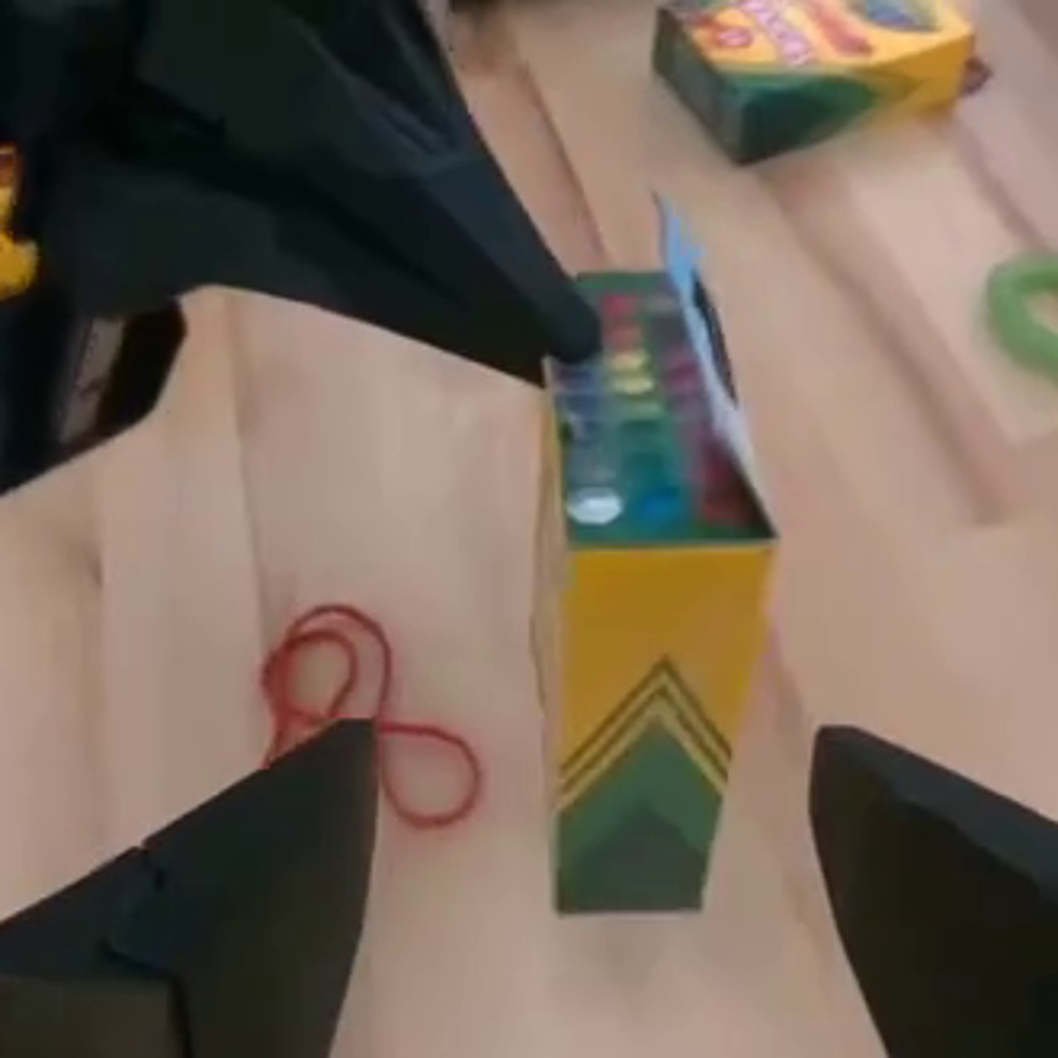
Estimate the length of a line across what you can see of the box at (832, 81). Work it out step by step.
Real span ≈ 11.0 cm
Edge pixels: (668, 81), (960, 81)
Span in pixels = 960 − 668 = 292 px
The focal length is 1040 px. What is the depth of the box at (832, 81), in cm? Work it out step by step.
Distance = focal length × real span / span in pixels = 1040 × 11.0 / 292 = 39.2 cm
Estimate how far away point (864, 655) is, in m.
0.283
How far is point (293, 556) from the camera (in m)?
0.313
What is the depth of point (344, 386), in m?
0.347
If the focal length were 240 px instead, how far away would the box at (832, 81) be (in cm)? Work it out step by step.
Distance = focal length × real span / span in pixels = 240 × 11.0 / 292 = 9.0 cm
